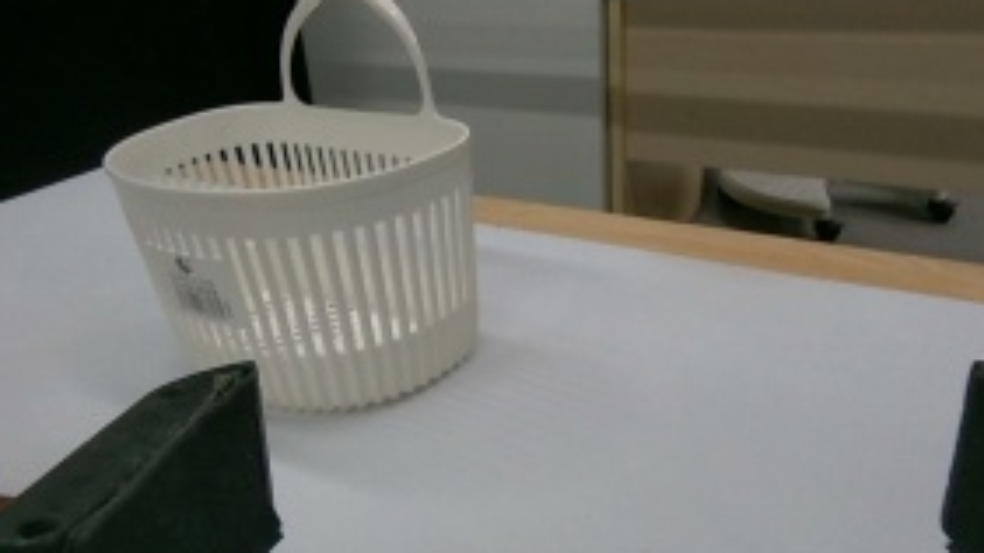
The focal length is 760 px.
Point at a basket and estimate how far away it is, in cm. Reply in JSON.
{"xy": [295, 201], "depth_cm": 26.4}
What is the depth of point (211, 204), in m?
0.264
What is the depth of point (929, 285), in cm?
42.7
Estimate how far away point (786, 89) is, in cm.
135.5
